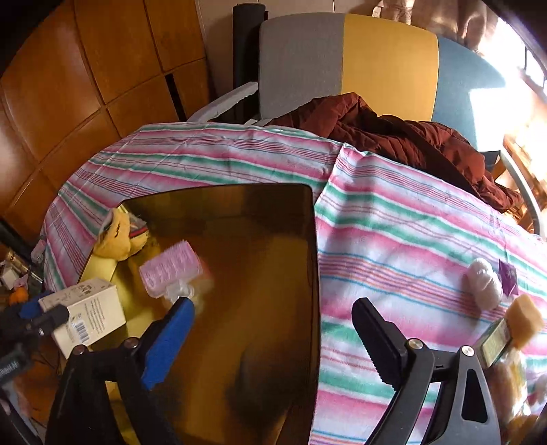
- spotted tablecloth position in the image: not visible
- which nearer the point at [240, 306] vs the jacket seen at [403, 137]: the point at [240, 306]
